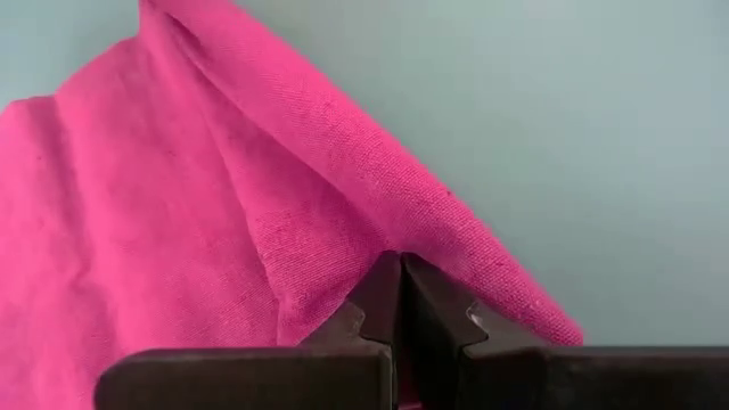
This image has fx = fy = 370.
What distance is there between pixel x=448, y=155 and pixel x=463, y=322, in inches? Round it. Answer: around 2 inches
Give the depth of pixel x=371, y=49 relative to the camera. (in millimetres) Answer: around 122 millimetres
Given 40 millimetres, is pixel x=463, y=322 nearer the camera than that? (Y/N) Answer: N
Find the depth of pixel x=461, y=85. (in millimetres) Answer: around 112 millimetres
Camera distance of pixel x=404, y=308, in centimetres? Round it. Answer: around 9 centimetres
